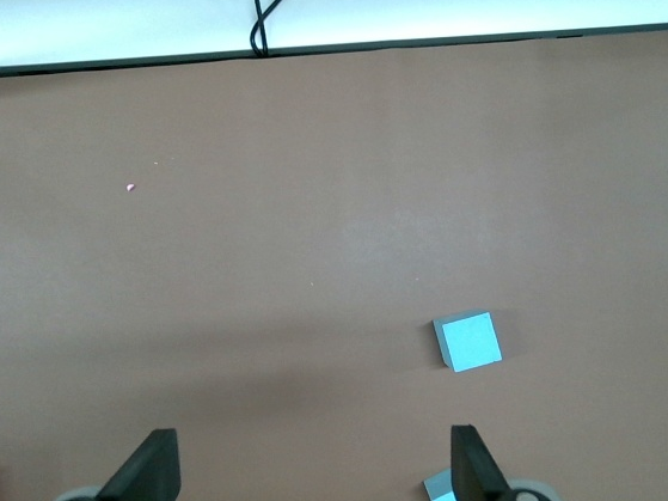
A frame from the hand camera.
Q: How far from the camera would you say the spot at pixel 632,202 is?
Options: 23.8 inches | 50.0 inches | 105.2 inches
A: 23.8 inches
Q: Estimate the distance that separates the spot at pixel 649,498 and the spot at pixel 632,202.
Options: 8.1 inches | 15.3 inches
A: 15.3 inches
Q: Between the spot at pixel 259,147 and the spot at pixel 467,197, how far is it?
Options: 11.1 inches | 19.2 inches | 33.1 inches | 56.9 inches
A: 11.1 inches
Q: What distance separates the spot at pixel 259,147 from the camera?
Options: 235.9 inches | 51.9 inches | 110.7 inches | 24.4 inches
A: 24.4 inches
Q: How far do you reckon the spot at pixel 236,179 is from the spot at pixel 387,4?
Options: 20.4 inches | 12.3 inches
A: 12.3 inches
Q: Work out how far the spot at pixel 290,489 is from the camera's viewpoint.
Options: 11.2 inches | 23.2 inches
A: 23.2 inches
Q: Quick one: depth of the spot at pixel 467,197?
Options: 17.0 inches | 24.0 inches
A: 24.0 inches
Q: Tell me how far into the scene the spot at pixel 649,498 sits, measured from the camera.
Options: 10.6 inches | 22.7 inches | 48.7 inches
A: 22.7 inches
